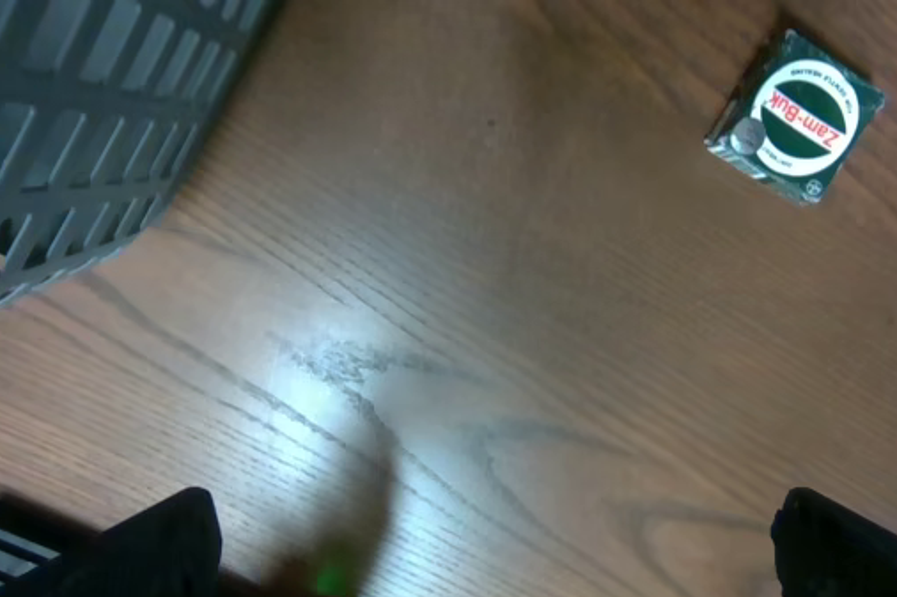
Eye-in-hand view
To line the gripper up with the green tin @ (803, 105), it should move 16 centimetres right and 4 centimetres up.
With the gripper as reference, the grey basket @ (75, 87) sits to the left.
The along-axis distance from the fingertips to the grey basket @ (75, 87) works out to 10 centimetres.
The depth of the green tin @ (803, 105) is 29 centimetres.
